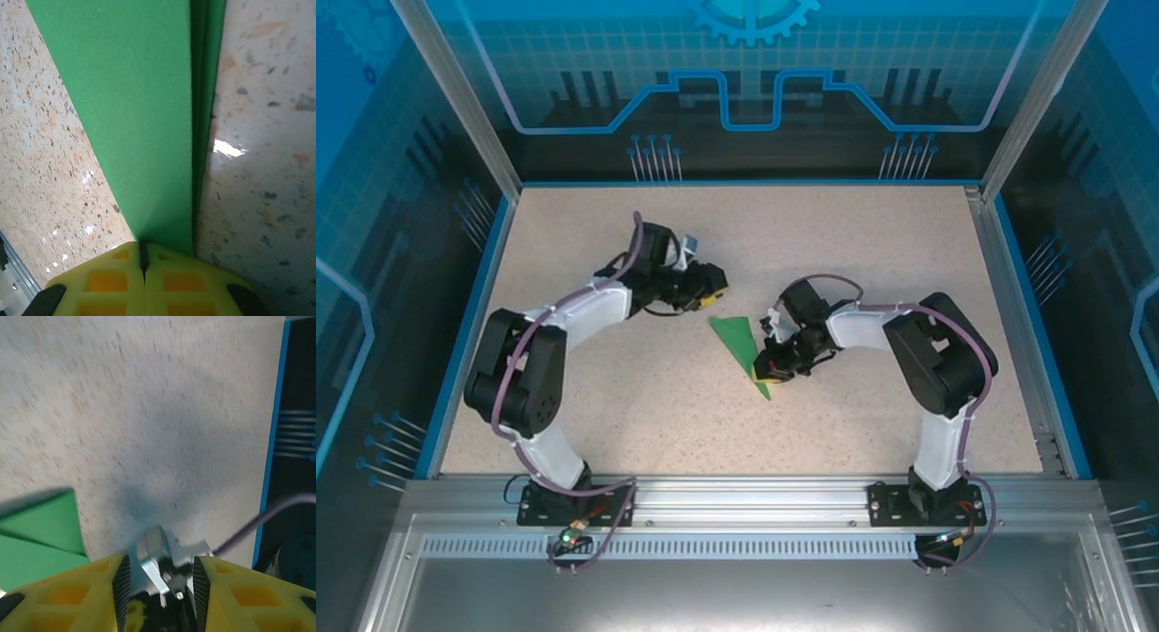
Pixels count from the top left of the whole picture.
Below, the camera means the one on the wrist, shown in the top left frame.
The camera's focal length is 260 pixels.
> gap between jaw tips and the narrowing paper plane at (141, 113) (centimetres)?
approx. 5.3 centimetres
